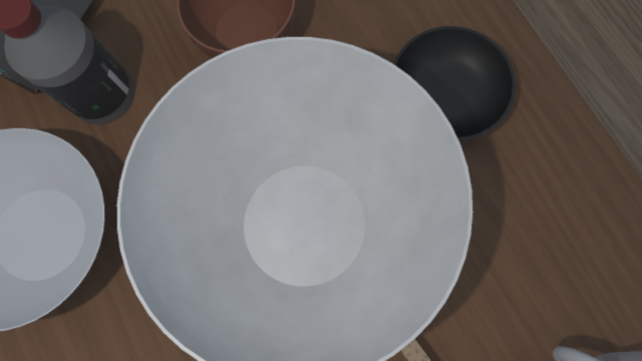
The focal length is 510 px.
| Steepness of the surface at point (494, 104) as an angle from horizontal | 45° |
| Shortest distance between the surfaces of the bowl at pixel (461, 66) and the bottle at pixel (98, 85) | 24.7 centimeters |
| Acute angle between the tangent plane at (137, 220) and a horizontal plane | 72° |
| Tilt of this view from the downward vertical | 14° |
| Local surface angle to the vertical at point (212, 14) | 41° |
